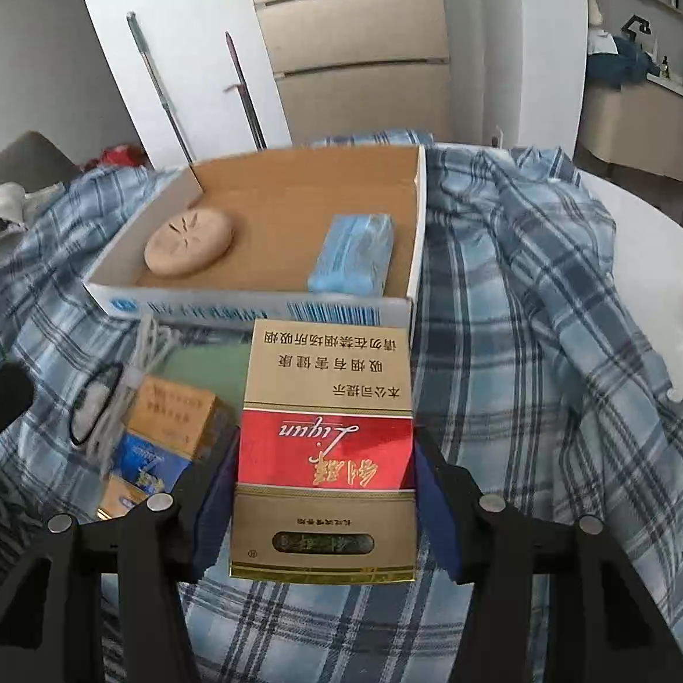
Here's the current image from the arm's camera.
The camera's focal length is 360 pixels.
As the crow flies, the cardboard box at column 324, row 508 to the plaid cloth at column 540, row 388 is 13.4 cm.
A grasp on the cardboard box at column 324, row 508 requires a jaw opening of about 5.3 cm.
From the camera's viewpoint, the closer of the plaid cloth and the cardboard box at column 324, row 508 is the cardboard box.
